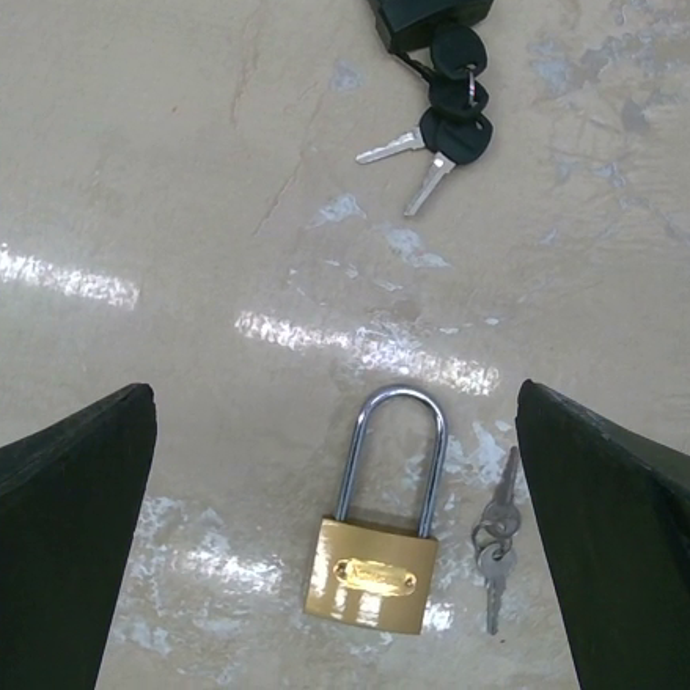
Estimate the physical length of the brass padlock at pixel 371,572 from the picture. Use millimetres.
114
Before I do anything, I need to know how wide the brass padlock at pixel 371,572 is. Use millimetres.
47
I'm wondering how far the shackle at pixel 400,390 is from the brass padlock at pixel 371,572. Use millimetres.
87
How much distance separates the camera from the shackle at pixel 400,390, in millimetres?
307
